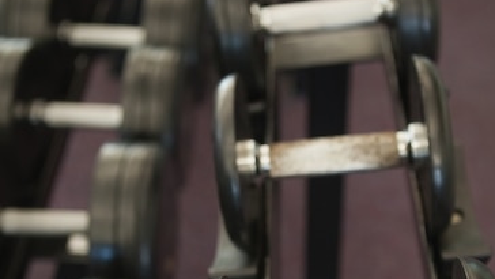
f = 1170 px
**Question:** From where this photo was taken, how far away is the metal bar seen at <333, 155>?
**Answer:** 107.2cm from the camera.

